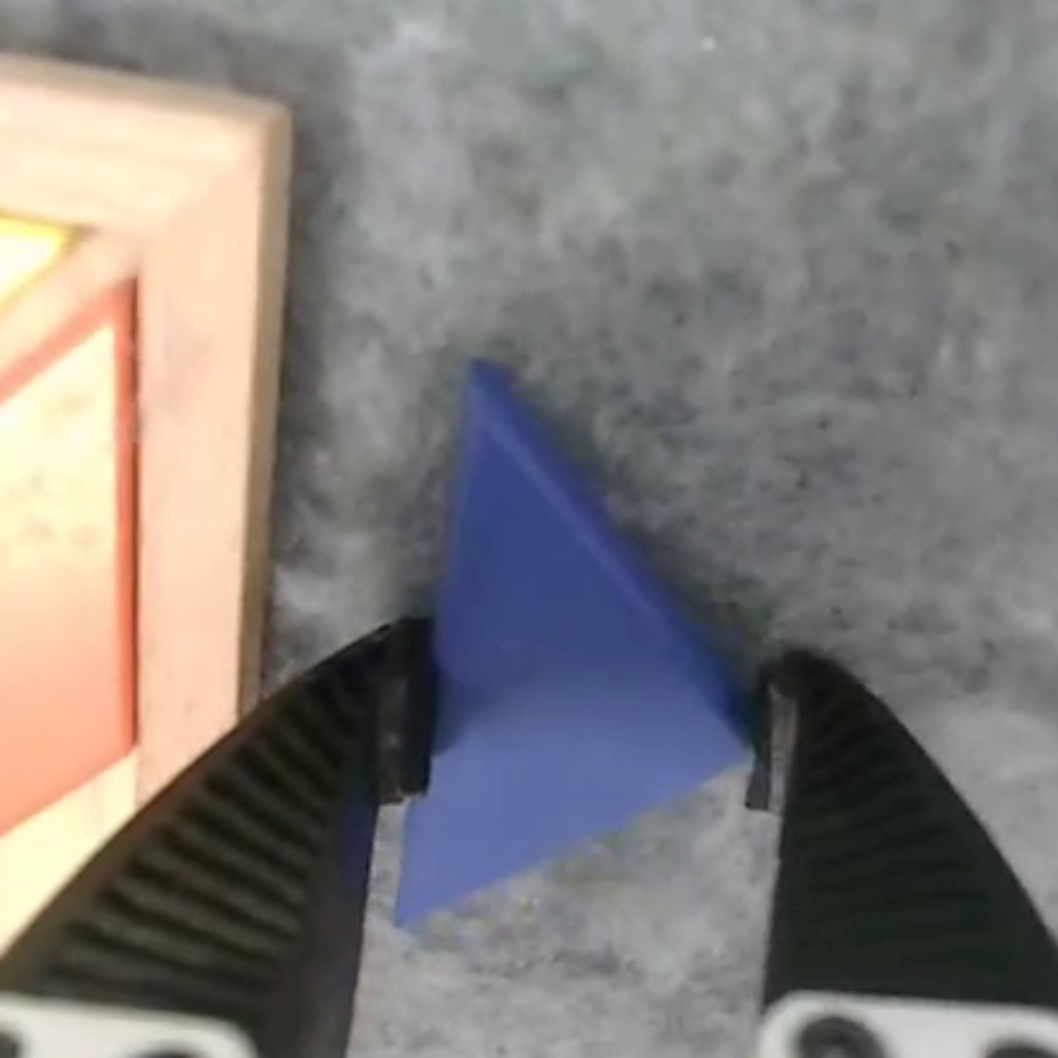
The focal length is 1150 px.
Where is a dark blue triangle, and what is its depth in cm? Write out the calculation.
Location: (555, 662)
Edges: (434, 644), (734, 684)
Apparent size = sqrt((734 - 434)**2 + (684 - 644)**2) = 303 px
Physical size ~ 3.1 cm
Distance = focal length * physical size / apparent size = 1150 * 3.1 / 303 = 11.8 cm
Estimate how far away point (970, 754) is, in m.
0.124
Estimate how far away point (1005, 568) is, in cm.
11.3
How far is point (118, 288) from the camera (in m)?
0.100
